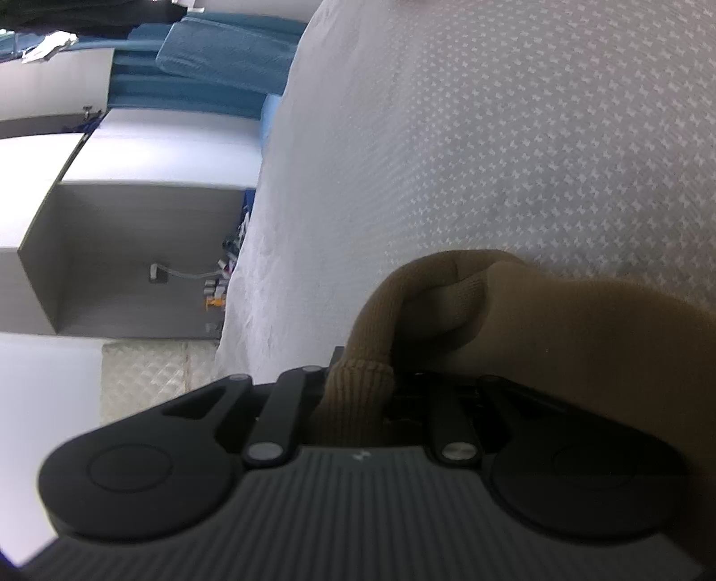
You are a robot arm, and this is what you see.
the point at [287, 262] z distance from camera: 36.6cm.
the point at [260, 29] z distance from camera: 138.9cm.
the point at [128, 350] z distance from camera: 102.8cm.
